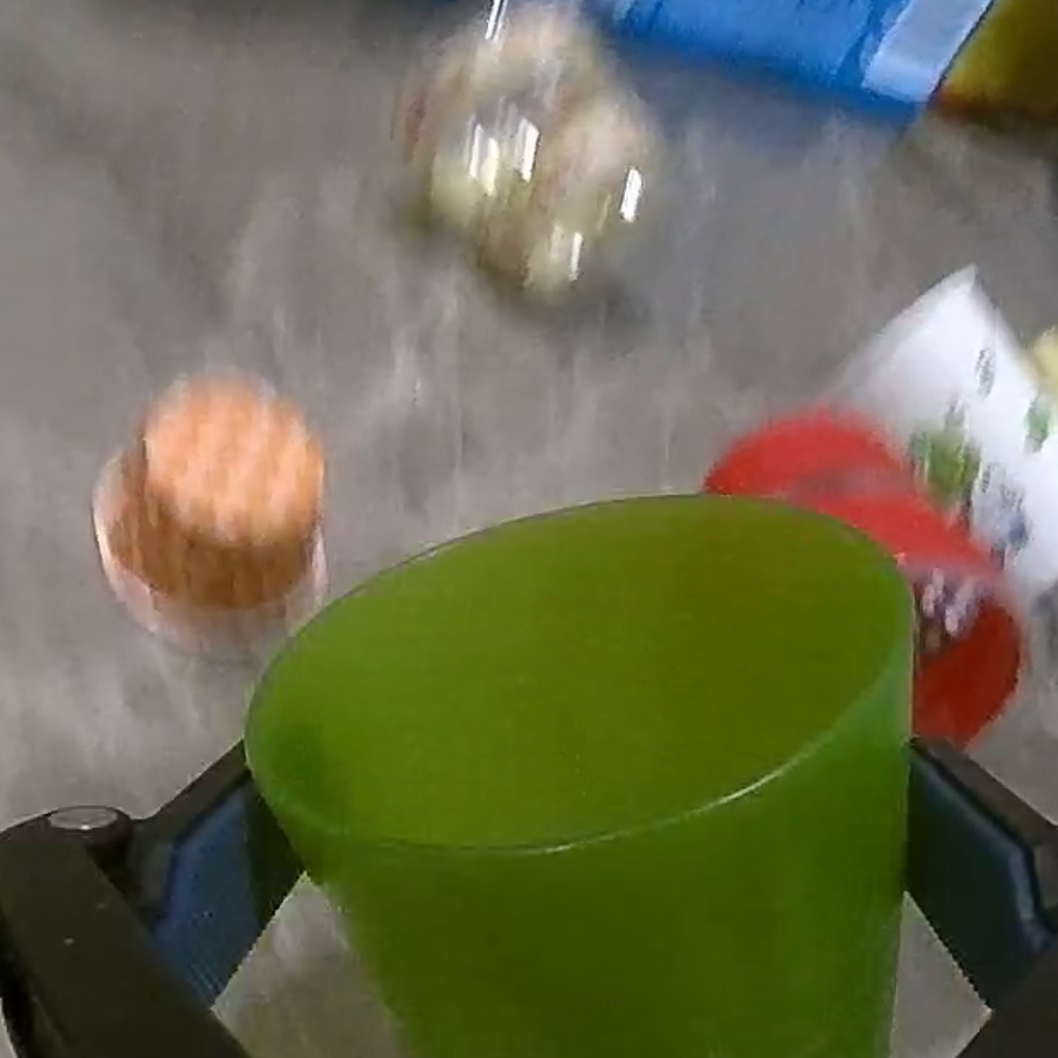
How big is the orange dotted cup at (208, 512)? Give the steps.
Real size ≈ 5.4 cm
Opposite edges: (206, 645), (211, 377)
Apparent size = √((211 − 206)² + (645 − 377)²) = 268 px
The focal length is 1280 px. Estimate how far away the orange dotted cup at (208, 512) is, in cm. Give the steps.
Depth = focal length × real size ÷ apparent size = 1280 × 5.4 ÷ 268 = 25.8 cm
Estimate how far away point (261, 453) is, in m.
0.248
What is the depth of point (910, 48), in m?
0.619
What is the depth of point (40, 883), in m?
0.088
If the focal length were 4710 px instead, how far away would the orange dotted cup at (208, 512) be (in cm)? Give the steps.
Depth = focal length × real size ÷ apparent size = 4710 × 5.4 ÷ 268 = 94.9 cm
